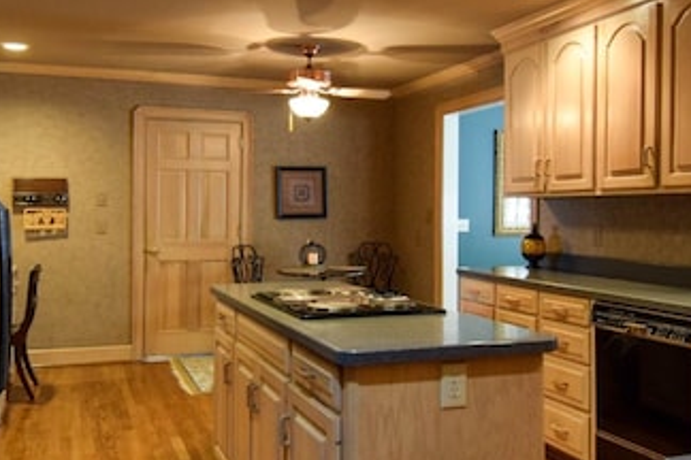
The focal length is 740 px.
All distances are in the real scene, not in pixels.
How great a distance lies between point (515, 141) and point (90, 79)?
338 cm

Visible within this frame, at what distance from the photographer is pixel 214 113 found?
20.1 ft

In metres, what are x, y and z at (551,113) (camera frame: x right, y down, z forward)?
(1.13, -0.65, 4.14)

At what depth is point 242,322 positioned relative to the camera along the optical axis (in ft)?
9.54

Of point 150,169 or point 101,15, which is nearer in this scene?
point 101,15

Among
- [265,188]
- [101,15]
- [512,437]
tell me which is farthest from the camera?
[265,188]

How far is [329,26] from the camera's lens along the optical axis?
14.6 feet

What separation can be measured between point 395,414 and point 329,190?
15.6 feet

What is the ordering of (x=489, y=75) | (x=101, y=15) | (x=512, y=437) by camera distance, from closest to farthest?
(x=512, y=437), (x=101, y=15), (x=489, y=75)

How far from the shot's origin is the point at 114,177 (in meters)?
5.85

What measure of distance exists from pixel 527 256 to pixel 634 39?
151 centimetres

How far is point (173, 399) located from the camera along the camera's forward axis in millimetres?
4798

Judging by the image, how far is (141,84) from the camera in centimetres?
591

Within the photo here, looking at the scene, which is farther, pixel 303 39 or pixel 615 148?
pixel 303 39

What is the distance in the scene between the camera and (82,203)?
5.76 m

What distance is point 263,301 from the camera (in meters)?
2.85

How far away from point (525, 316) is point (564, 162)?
863mm

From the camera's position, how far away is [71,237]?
18.8ft

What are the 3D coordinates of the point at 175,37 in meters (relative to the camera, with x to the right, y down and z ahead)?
(-1.10, -1.24, 4.67)

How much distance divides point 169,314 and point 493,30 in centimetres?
340

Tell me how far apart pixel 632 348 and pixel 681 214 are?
86 centimetres

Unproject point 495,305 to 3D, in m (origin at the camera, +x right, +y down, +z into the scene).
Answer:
(0.83, 0.42, 4.15)

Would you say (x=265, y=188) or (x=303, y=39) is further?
(x=265, y=188)
